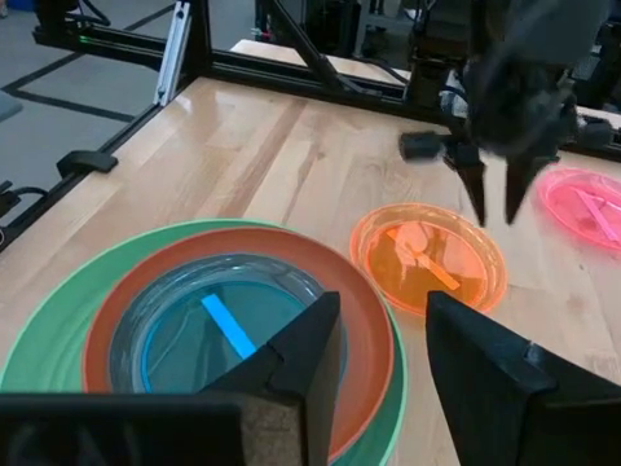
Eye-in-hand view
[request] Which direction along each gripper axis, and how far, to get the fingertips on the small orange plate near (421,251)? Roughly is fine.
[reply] 72 millimeters to the right, 113 millimeters down, 307 millimeters forward
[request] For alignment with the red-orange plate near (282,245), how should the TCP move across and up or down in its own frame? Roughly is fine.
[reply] 59 millimeters to the left, 73 millimeters down
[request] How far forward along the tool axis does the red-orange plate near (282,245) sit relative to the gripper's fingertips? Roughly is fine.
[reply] 223 millimeters
